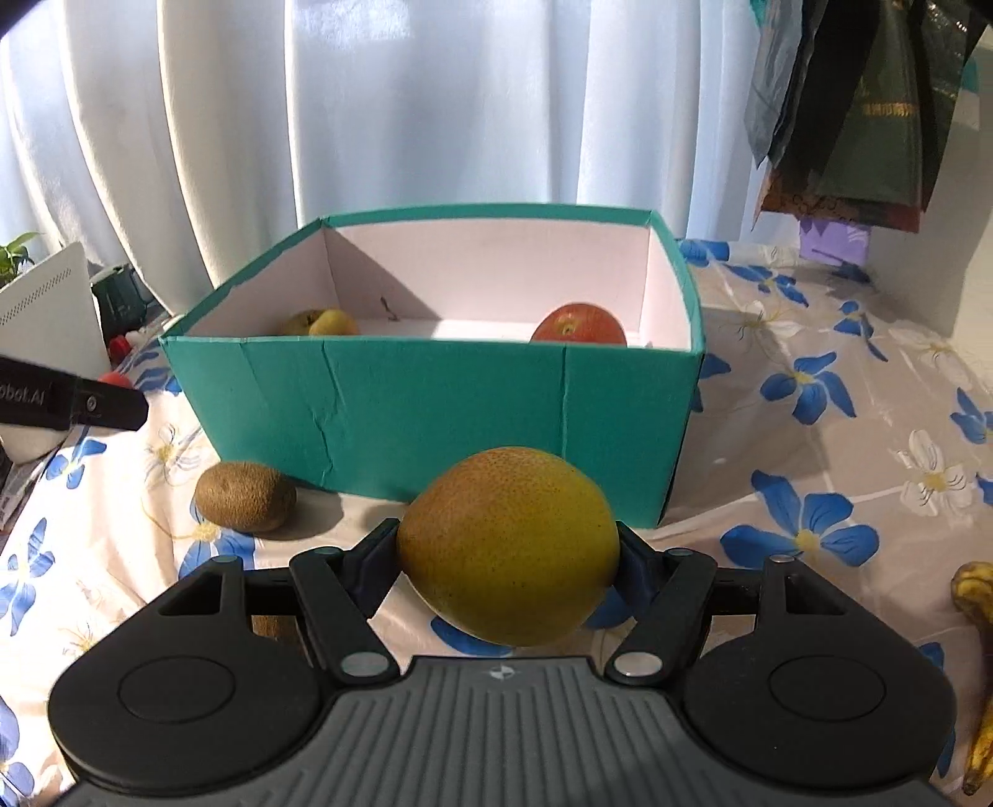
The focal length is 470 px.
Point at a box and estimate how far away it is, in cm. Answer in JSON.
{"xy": [446, 292], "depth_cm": 38.5}
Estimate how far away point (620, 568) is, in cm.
11.2
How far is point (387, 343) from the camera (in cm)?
17.9
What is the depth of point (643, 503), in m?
0.216
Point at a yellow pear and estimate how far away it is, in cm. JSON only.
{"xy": [508, 544], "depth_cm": 10.0}
